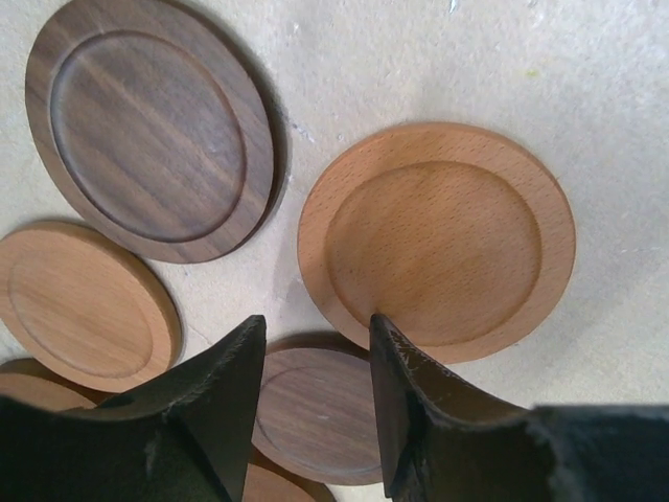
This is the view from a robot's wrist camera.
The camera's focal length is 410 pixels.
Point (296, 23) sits 115 millimetres from the camera.
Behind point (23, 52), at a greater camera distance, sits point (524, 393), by 26 millimetres.
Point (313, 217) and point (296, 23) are 58 millimetres apart.
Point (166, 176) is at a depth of 139 millimetres.
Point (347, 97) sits 121 millimetres from the camera.
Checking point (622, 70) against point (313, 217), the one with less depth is point (622, 70).
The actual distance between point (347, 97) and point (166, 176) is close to 68 millimetres.
